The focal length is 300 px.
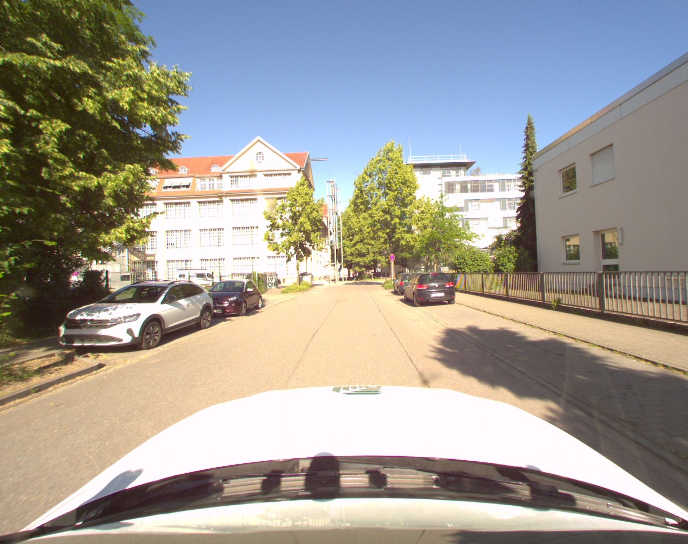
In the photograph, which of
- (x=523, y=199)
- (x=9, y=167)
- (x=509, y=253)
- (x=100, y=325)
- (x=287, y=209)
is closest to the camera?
(x=9, y=167)

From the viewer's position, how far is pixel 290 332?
26.8 ft

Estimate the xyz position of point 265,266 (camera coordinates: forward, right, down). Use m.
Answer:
(52.85, -13.36, -1.00)

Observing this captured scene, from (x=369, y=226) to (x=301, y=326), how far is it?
19.3 m

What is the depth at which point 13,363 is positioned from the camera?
538 cm

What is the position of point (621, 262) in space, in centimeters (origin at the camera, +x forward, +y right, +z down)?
(1264, 1191, -39)

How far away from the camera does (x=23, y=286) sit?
792cm

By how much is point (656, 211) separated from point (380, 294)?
14.3 m

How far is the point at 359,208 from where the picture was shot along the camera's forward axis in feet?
95.9

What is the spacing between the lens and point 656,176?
1101cm

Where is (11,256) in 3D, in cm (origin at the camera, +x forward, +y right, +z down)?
(482, -509, -24)

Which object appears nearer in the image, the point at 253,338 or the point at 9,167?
the point at 9,167

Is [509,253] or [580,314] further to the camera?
[509,253]

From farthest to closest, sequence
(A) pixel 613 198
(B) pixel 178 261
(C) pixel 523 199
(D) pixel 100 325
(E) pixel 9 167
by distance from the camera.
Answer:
(B) pixel 178 261
(C) pixel 523 199
(A) pixel 613 198
(D) pixel 100 325
(E) pixel 9 167

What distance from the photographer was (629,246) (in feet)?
40.4

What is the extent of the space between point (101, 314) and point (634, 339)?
10.6 m

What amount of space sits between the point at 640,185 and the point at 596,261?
3780 mm

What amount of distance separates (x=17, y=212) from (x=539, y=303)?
13145 millimetres

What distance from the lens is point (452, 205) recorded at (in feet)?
171

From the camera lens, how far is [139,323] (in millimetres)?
6843

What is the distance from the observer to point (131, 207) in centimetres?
687

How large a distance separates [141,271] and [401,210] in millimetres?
49609

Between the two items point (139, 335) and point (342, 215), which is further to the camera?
point (342, 215)
